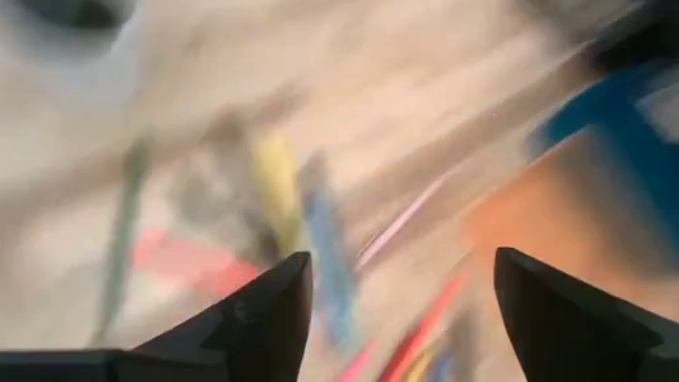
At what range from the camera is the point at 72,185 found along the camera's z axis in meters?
0.332

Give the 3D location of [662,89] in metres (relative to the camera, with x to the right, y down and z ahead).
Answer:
(0.481, -0.151, 0.590)

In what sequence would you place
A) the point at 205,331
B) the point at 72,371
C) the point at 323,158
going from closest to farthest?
the point at 72,371
the point at 205,331
the point at 323,158

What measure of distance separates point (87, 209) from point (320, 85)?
0.780 feet

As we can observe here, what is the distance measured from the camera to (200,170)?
14.43 inches

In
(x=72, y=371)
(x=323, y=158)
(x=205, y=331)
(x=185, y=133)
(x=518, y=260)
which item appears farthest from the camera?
(x=323, y=158)

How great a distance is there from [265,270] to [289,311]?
11.00 inches

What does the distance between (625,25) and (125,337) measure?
75.1cm

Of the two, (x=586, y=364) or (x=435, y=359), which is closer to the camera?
(x=586, y=364)

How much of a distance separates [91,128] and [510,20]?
53.0cm

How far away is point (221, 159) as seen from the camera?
37.6cm

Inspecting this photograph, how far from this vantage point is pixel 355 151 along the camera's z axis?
0.423 m

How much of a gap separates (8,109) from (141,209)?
0.411ft

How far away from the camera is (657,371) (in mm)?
52

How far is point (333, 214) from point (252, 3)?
0.238 m

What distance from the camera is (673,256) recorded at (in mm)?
524

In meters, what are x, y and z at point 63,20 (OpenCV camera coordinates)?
(-0.194, -0.121, 0.305)

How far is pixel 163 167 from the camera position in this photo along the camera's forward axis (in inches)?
14.09

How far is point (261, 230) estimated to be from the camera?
366 millimetres

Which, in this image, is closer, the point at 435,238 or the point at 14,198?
the point at 14,198

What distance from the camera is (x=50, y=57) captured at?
0.357 m

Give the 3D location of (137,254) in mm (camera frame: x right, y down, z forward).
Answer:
(-156, 49, 330)

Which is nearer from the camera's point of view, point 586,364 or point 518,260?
point 586,364
